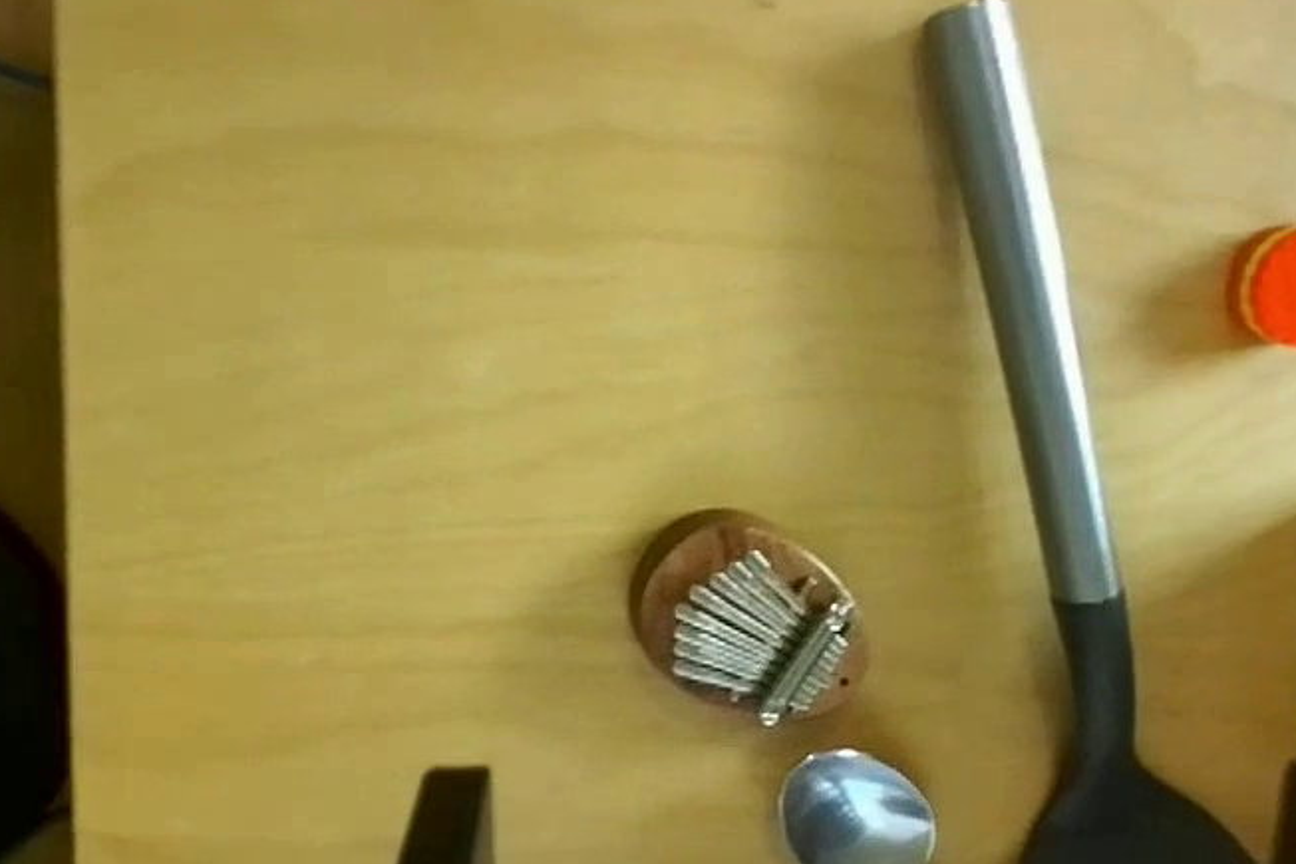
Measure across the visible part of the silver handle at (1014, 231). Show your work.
Real span ≈ 16.4 cm
Opposite edges: (962, 5), (1101, 601)
Span in pixels = √((1101 − 962)² + (601 − 5)²) = 612 px
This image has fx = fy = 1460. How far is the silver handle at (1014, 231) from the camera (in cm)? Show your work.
Depth = focal length × real span ÷ span in pixels = 1460 × 16.4 ÷ 612 = 39.1 cm
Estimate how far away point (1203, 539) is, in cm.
42.7
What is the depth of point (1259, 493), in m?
0.425
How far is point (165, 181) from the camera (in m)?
0.372
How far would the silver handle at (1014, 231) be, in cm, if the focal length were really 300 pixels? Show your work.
Depth = focal length × real span ÷ span in pixels = 300 × 16.4 ÷ 612 = 8.0 cm
